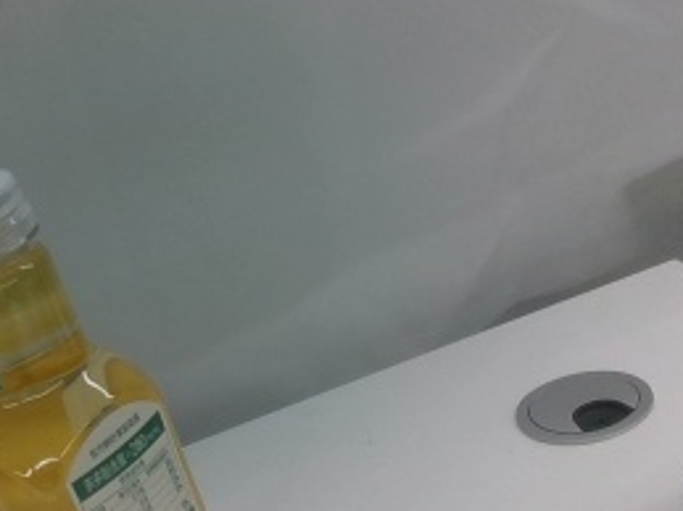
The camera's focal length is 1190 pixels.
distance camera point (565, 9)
64.3 cm from the camera.
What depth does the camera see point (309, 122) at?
Maybe 60.4 cm.
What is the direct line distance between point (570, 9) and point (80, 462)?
It's about 40.7 cm.
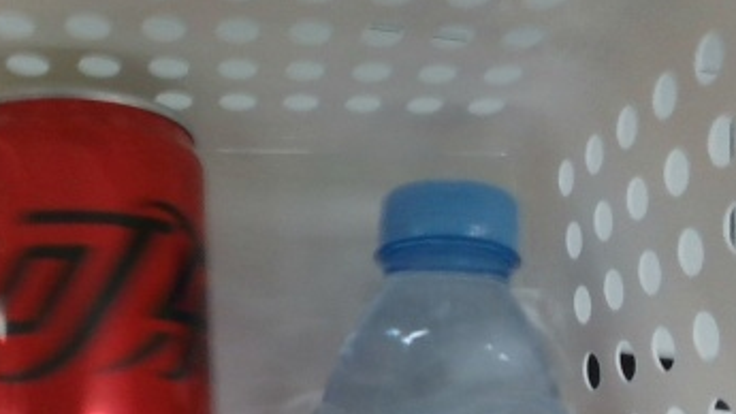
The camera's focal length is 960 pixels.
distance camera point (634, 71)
21.5 cm from the camera.
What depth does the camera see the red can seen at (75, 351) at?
Maybe 18.4 cm.
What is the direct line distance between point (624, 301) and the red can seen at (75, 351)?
It's about 11.9 cm.
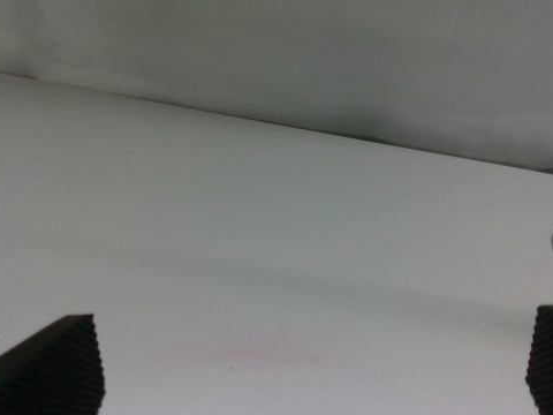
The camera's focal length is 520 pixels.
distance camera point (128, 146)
53.2 cm from the camera.
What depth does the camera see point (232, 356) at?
Maybe 38.3 cm.
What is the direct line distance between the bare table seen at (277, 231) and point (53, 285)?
It's about 18.7 cm.
